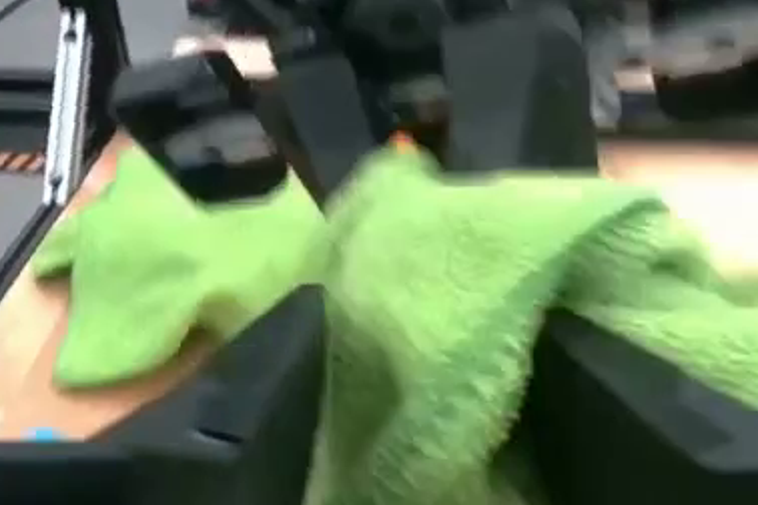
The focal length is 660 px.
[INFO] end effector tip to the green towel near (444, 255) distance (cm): 2.1
